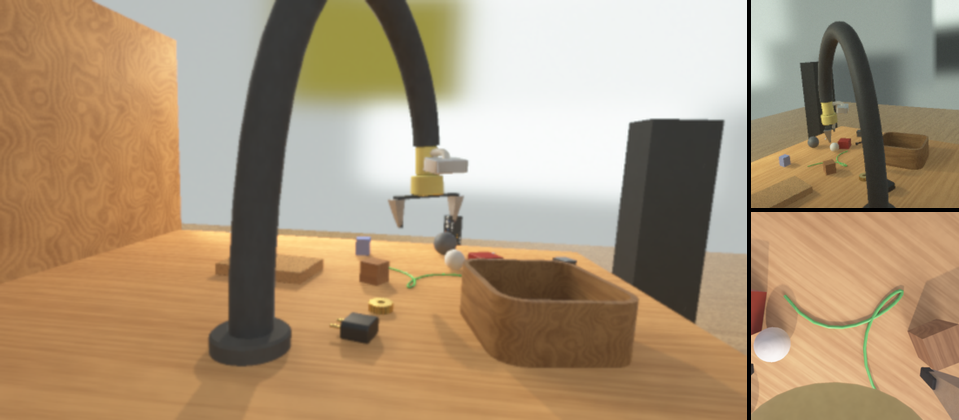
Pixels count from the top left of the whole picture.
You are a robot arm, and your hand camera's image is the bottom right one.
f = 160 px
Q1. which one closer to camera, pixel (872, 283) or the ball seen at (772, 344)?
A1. the ball seen at (772, 344)

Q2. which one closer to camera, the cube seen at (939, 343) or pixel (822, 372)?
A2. the cube seen at (939, 343)

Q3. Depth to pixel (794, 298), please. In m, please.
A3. 0.186 m

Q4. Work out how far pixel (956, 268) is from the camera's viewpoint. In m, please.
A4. 0.197 m

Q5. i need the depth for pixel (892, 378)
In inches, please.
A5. 8.2 in

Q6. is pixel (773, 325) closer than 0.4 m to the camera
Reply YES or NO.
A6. YES

